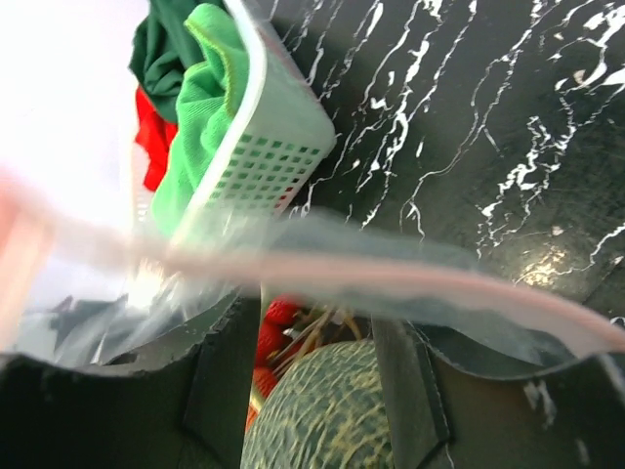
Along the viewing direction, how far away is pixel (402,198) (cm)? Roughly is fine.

26

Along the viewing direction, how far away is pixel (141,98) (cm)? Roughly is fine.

45

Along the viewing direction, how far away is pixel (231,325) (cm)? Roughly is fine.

10

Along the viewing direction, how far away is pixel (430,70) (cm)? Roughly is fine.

26

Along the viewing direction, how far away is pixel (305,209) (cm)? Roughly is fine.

34

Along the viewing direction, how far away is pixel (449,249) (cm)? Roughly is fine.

23

